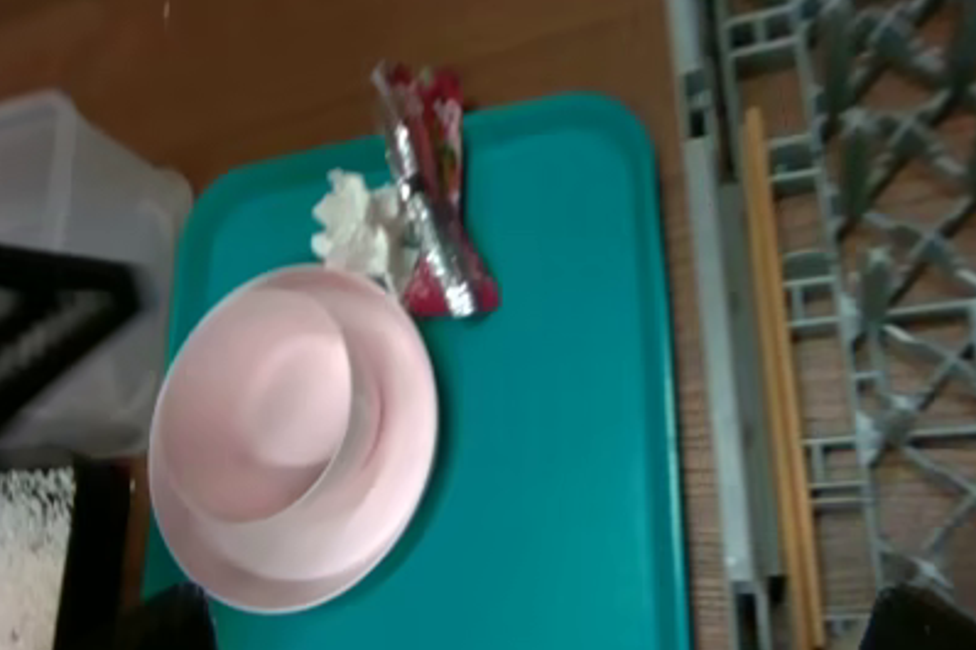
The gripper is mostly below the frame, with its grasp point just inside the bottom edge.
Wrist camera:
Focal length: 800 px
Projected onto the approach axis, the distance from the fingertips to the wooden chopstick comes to 19.4 cm.
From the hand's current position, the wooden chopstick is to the right.
